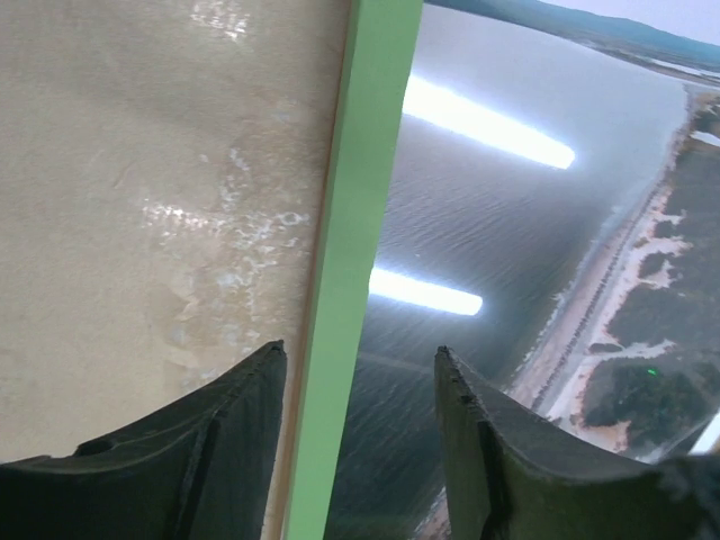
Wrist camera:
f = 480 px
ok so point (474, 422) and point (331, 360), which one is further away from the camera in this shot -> Point (331, 360).
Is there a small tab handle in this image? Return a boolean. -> False
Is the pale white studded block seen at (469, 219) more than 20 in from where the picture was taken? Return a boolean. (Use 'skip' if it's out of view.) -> skip
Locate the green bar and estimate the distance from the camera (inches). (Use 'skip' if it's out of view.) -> (363, 169), 7.9 in
